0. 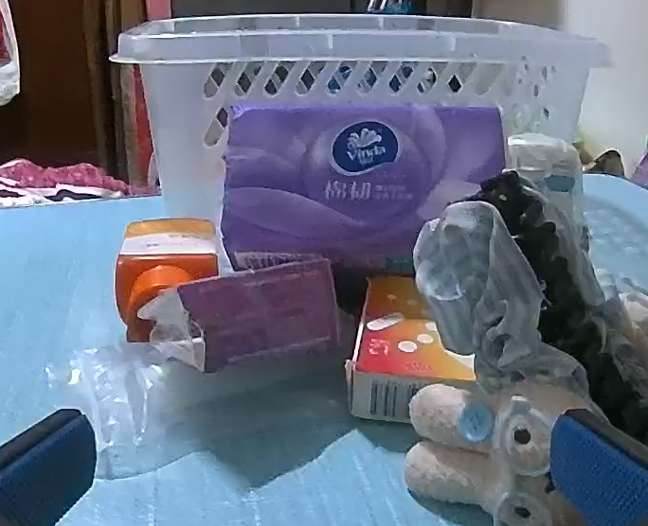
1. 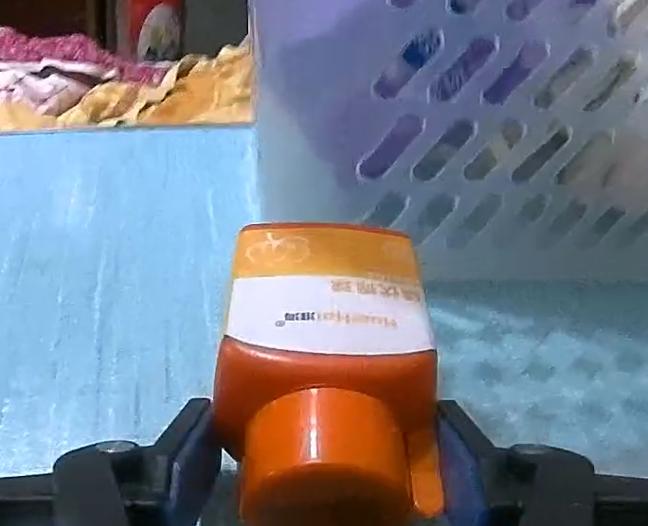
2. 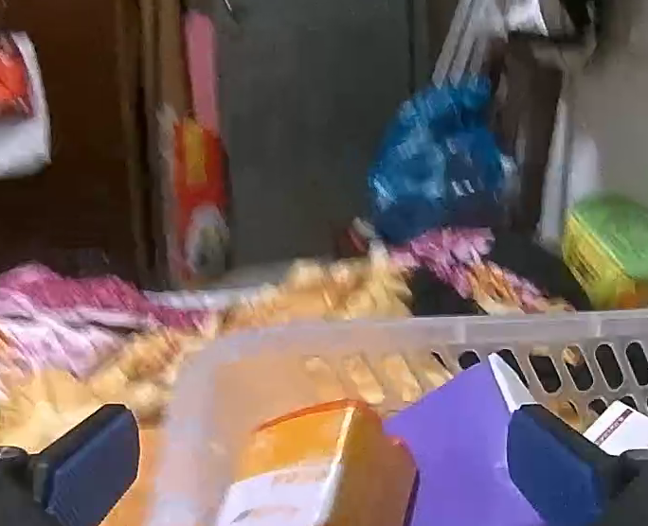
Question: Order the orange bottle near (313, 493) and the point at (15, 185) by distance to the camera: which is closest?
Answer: the orange bottle near (313, 493)

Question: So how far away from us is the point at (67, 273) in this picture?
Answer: 2329 millimetres

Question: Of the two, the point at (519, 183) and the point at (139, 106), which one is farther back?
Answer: the point at (139, 106)

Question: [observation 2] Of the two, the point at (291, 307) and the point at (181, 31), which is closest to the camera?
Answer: the point at (291, 307)

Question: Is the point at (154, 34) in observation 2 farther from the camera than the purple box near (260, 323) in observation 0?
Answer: yes

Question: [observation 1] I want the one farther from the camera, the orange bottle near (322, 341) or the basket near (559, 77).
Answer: the basket

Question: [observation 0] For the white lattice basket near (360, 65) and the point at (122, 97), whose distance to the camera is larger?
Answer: the point at (122, 97)

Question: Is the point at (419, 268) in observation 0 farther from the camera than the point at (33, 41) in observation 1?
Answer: no

